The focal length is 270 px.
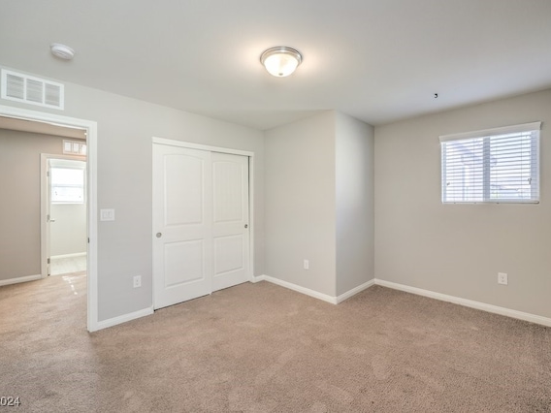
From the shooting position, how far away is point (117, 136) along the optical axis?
9.48 ft

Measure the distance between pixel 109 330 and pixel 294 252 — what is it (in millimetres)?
2383

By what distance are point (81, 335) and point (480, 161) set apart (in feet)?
15.5

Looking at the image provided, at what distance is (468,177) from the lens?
3273 mm

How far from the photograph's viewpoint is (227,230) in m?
4.03

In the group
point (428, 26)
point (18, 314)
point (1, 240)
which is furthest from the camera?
point (1, 240)

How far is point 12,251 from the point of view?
13.8 feet

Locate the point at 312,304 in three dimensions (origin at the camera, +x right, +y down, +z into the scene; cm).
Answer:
(47, 123, 337)

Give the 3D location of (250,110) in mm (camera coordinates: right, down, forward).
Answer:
(-310, -1210, 3371)

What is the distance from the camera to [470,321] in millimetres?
2885

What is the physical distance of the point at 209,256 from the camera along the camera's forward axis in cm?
378

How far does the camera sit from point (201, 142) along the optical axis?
11.9 feet

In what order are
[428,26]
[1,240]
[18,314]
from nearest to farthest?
[428,26] → [18,314] → [1,240]

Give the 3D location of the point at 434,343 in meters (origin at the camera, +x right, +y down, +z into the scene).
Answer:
(1.44, 1.25, 2.45)

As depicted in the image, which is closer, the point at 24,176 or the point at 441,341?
the point at 441,341

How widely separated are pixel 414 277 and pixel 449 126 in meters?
2.05

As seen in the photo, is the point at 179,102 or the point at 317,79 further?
the point at 179,102

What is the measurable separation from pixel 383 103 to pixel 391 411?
9.71ft

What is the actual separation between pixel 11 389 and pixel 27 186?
3.67 meters

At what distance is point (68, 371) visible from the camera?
6.80 feet

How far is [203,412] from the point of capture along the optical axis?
167 cm

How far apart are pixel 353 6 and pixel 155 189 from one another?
8.85 ft

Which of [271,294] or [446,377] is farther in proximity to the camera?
[271,294]
